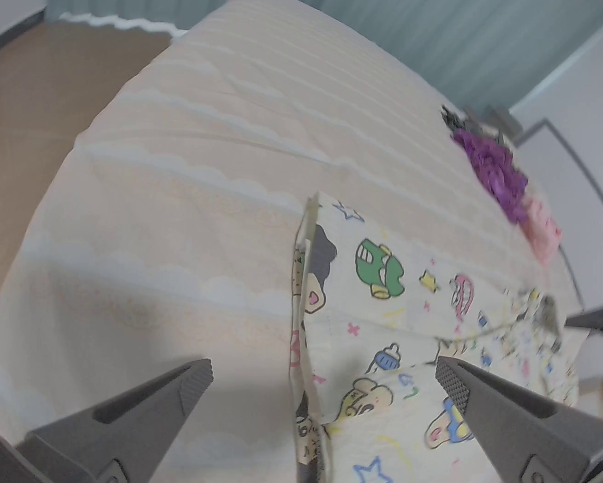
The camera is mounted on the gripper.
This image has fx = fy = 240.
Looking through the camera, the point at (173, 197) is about fourteen centimetres away.
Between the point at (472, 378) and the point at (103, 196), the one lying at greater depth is the point at (103, 196).
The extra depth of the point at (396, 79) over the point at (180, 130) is forty-four centimetres.
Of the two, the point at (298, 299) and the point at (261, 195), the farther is the point at (261, 195).
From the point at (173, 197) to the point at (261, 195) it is six centimetres.
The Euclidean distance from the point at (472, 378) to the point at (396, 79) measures eighty centimetres.
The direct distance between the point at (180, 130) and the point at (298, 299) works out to fifteen centimetres.
